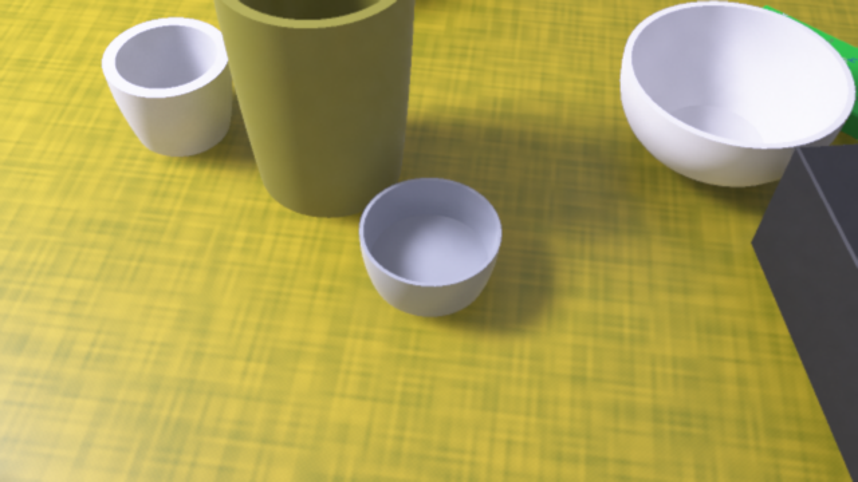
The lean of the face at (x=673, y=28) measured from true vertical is 6 degrees.
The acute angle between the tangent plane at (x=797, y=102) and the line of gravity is 33 degrees.
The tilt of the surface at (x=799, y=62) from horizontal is 79 degrees.
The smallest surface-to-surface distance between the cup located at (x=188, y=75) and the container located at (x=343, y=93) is 0.5 inches.
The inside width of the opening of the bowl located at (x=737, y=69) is 3.5 inches.
